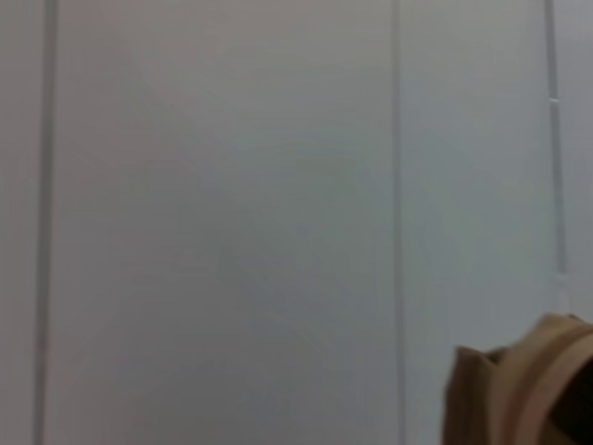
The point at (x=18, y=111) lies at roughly 42.1 centimeters from the camera.
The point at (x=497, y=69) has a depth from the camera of 81.6 centimeters.
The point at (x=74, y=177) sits 43.4 centimeters from the camera.
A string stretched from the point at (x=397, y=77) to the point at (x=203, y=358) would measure 40.2 centimeters.
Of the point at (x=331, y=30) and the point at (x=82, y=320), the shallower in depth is the point at (x=82, y=320).
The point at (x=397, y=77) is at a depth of 67.7 centimeters.
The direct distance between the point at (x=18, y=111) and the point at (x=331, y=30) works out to 33.6 centimeters.
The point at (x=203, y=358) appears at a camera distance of 49.1 centimeters.
